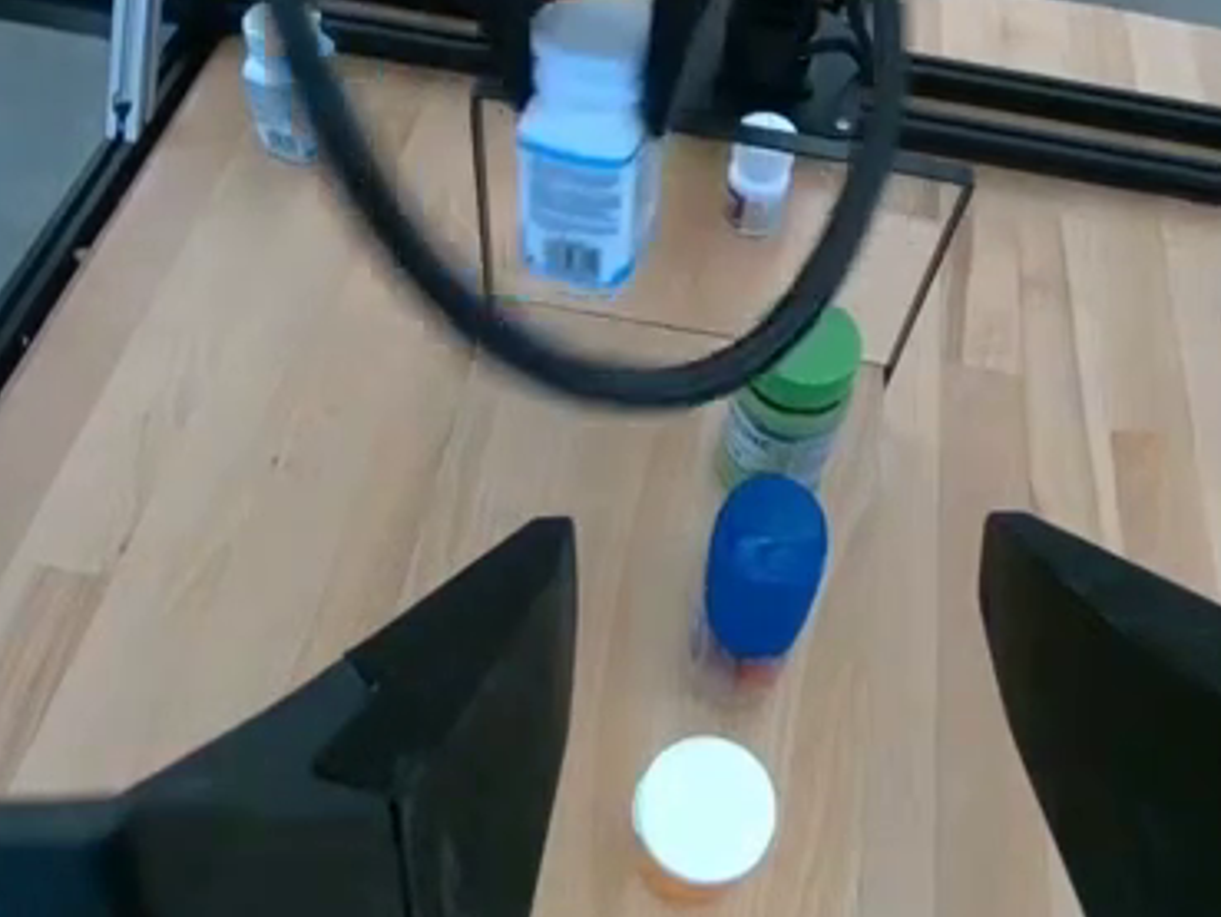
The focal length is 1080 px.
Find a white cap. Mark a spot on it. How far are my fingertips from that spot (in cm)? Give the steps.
Where the fingertips would meet: at (787, 567), depth ~ 10.9 cm
White cap: at (706, 796), depth ~ 34.6 cm
Forward = object depth - fingertip depth = 34.6 - 10.9 = 23.7 cm
Right of the fingertips ~ -0.3 cm
Down from the fingertips ~ 11.5 cm
Total distance = sqrt(forward**2 + right**2 + down**2) = sqrt(23.7**2 + (-0.3)**2 + 11.5**2) = 26.3 cm
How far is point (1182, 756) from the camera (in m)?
0.072
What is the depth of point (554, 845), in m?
0.397
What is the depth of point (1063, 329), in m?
0.620
